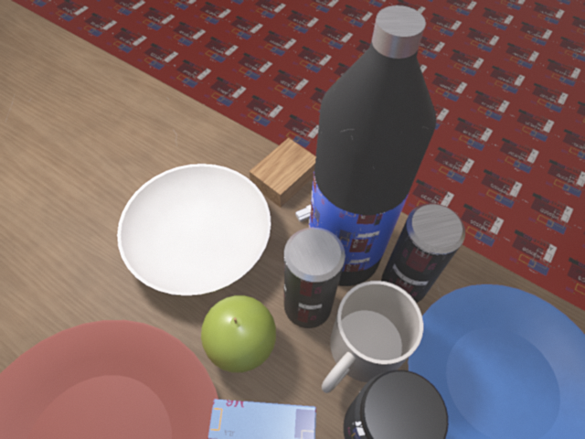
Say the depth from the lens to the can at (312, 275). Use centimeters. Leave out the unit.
38.5
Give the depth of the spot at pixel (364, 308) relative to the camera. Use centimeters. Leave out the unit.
50.0
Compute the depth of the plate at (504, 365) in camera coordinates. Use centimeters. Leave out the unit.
47.7
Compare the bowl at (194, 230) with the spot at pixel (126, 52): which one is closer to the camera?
bowl at (194, 230)
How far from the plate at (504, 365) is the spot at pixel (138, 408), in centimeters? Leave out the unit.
37.4
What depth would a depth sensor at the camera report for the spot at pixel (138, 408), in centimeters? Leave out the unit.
44.9
